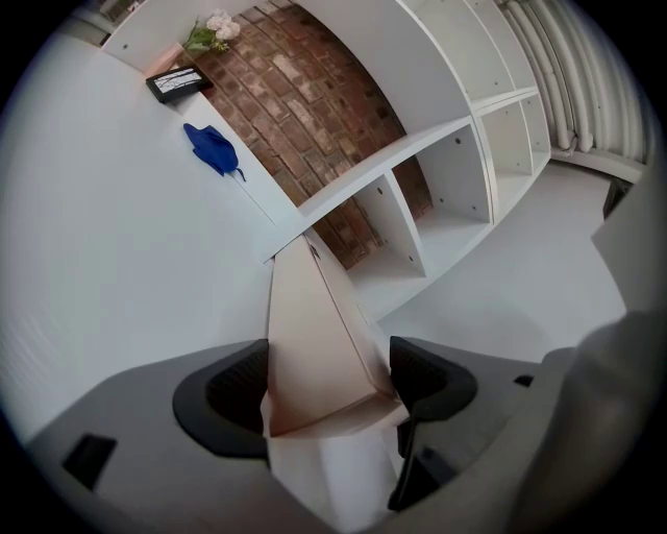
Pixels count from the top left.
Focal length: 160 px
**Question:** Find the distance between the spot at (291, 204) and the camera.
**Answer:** ~16.8 in

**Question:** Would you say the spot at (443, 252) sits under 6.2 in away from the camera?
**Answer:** No

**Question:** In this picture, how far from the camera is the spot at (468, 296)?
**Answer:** ~20.7 in

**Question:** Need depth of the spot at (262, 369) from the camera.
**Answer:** ~3.0 in

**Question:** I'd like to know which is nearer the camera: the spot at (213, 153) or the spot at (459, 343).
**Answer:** The spot at (213, 153)

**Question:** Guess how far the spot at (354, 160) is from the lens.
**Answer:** ~18.5 in

